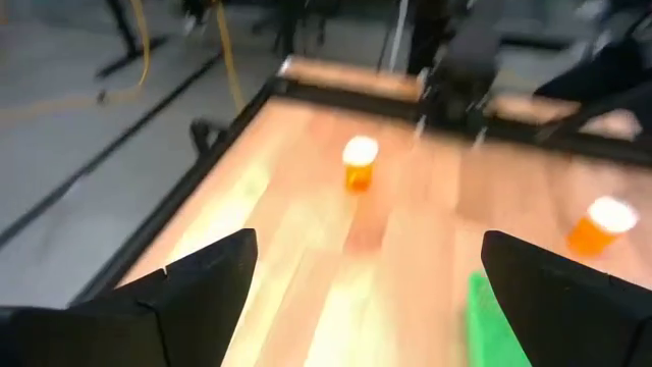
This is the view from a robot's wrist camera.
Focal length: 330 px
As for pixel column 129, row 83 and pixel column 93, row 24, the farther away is pixel column 93, row 24.
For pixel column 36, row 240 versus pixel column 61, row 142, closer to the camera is pixel column 36, row 240.
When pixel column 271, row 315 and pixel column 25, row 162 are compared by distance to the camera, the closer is pixel column 271, row 315.
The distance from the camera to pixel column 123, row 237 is 1.5 m.
